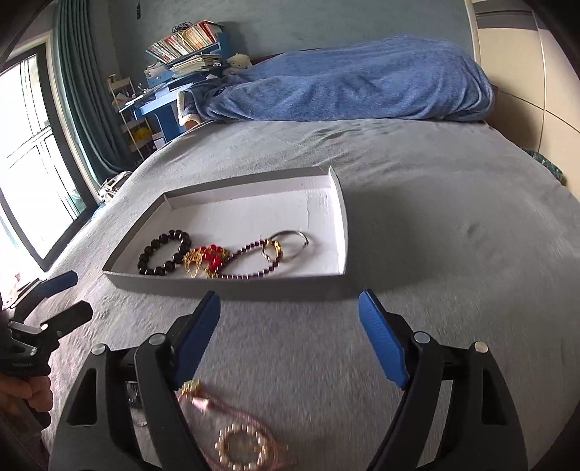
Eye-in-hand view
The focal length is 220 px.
**Find the distance between the spot at x=349, y=192 and the camera. I need it in centimetres. Leave out the unit.**
31.1

**How far do you reckon the spot at x=449, y=99 is from the spot at x=427, y=225 (centimetres)? Leave out the unit.**
66.3

**What is the Euclidean distance between the spot at x=309, y=370 and the spot at x=369, y=151 (centimetres)? Leave out the unit.**
41.9

**Find the depth of the spot at x=369, y=151. I need it in centimetres. Leave out the unit.**
41.6

**Need depth of the spot at x=309, y=370 from the camera. I need it in centimetres. Leave out the unit.**
14.1

**Looking at this photo, what's the depth of the spot at x=282, y=280 (centimetres)? Leave out the unit.**
16.7

